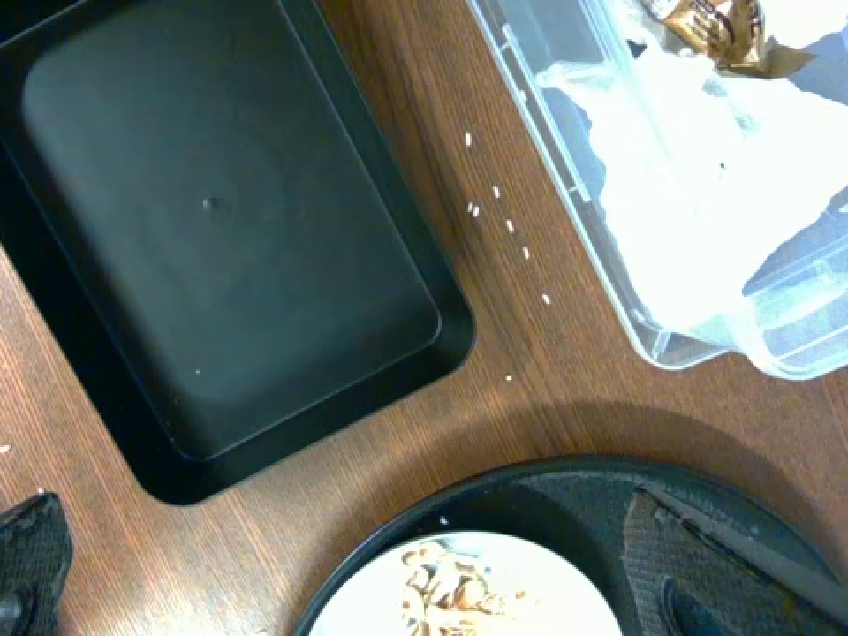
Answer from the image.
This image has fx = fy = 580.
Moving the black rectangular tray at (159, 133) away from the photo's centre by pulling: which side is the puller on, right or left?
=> Left
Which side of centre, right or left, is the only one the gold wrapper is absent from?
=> Left
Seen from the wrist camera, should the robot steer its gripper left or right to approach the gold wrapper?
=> Right
